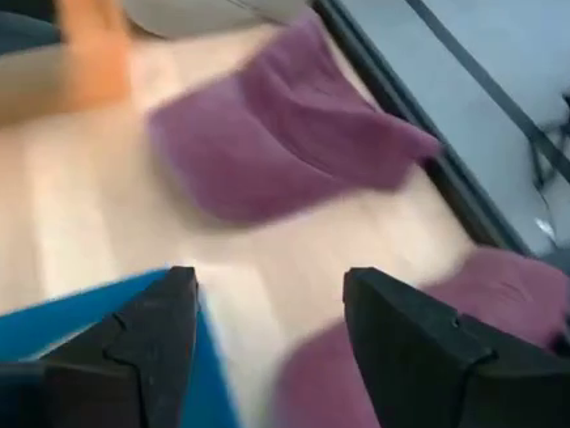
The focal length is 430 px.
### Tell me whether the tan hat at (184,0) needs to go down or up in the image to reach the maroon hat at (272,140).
down

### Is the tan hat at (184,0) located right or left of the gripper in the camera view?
left

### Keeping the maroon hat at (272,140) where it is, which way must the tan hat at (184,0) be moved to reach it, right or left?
right

